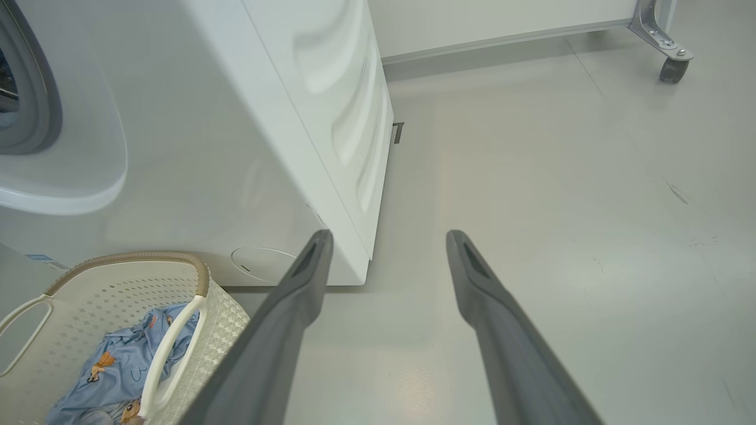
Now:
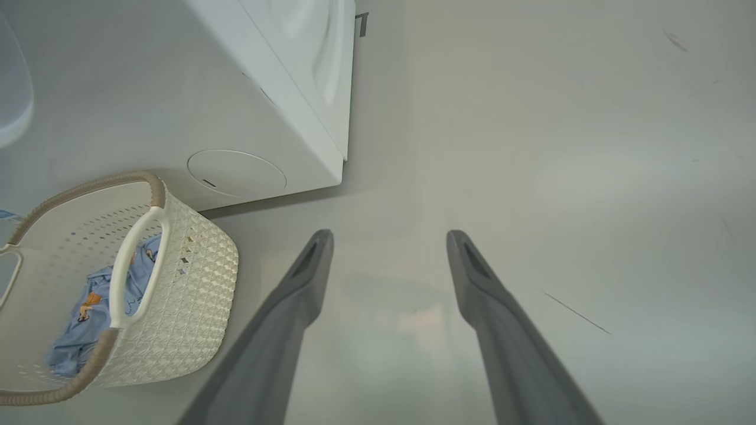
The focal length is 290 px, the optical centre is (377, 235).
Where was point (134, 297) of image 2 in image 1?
[147, 364]
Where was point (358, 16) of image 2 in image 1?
[394, 125]
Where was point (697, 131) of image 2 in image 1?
[696, 284]
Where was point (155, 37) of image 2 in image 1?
[241, 172]
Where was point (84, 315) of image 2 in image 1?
[94, 376]
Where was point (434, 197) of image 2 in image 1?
[450, 309]
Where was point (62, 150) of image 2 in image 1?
[124, 227]
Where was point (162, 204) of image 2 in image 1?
[205, 293]
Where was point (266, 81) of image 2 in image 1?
[321, 208]
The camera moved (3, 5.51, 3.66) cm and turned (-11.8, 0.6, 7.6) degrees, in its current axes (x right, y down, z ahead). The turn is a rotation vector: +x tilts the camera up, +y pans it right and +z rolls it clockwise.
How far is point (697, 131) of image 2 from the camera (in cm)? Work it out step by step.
Match in image 1: (696, 284)
Lens distortion: too large to triangulate
Estimated depth ≈ 31.4 cm
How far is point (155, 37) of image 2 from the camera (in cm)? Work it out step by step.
Match in image 1: (241, 172)
Lens distortion: too large to triangulate
Estimated depth ≈ 20.9 cm
